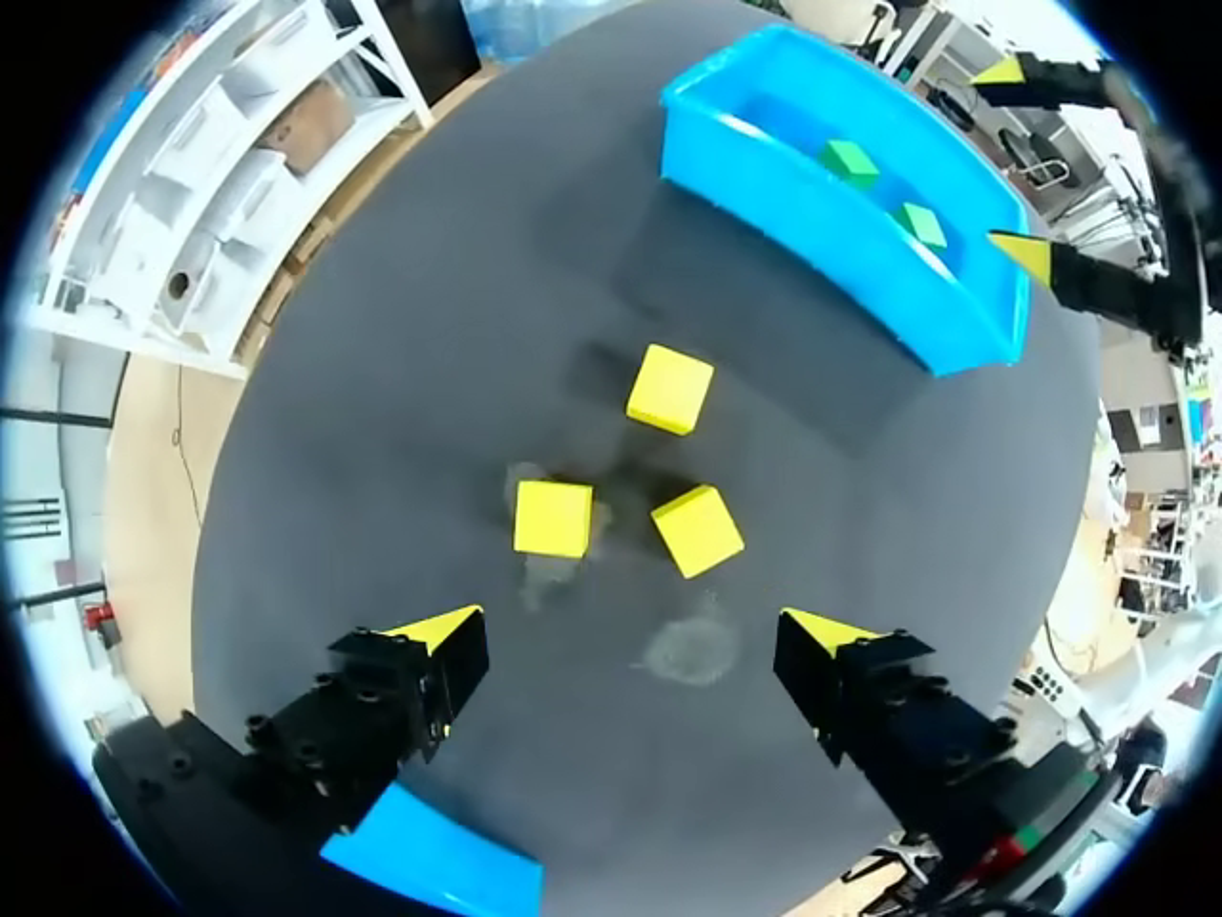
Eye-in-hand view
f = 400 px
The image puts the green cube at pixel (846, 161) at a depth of 17 cm.
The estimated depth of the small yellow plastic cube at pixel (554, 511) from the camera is 17 cm.
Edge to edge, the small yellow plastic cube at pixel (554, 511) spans 3 cm.
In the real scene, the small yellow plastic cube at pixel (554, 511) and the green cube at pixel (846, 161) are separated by 27 cm, point to point.
